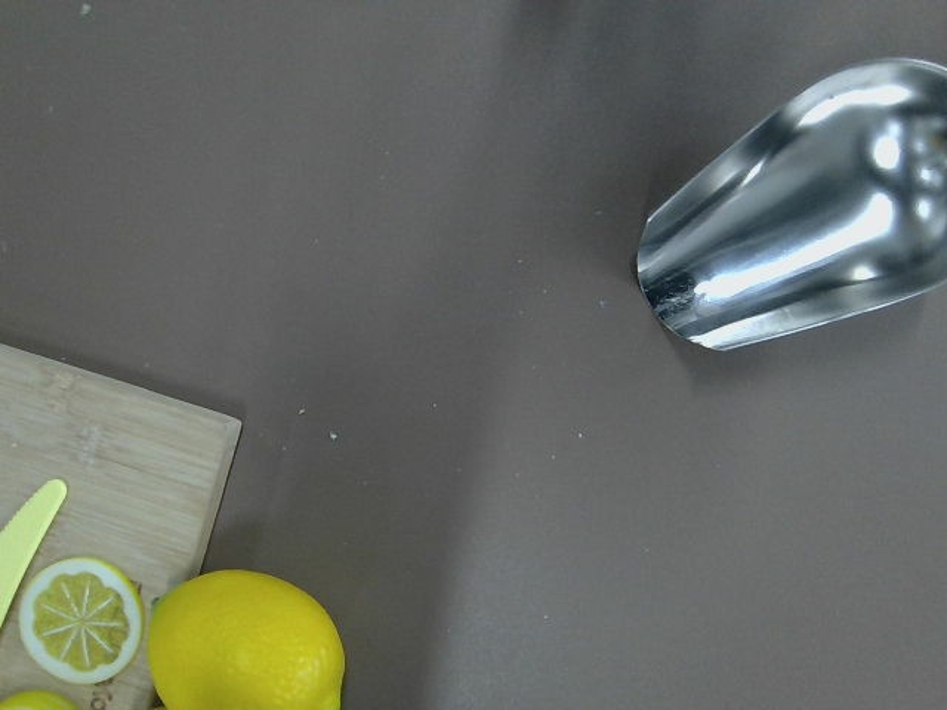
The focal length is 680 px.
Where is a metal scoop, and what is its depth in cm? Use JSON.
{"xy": [814, 225], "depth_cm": 29.7}
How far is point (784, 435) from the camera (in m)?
0.320
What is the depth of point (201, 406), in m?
0.338
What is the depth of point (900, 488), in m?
0.316
